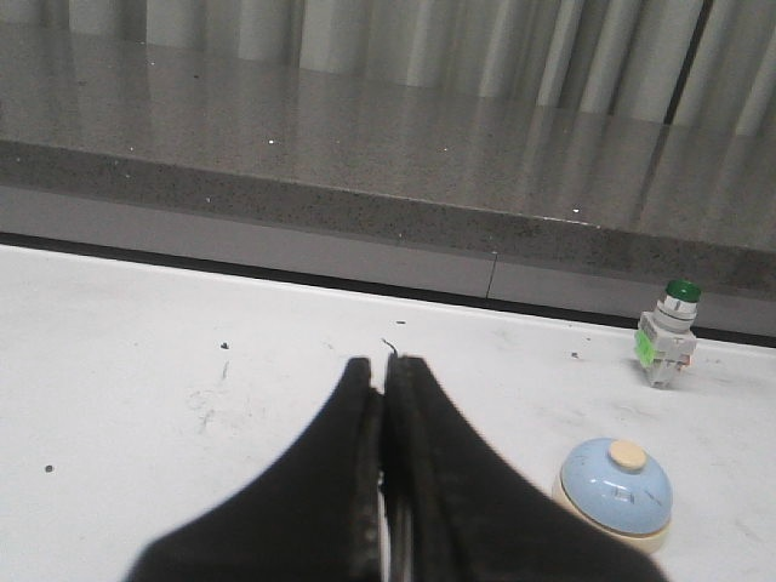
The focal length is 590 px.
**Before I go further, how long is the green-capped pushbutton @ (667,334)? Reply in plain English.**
I make the green-capped pushbutton @ (667,334) about 3.3 in.

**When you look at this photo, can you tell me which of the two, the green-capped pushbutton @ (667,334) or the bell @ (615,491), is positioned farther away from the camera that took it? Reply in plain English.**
The green-capped pushbutton is further away.

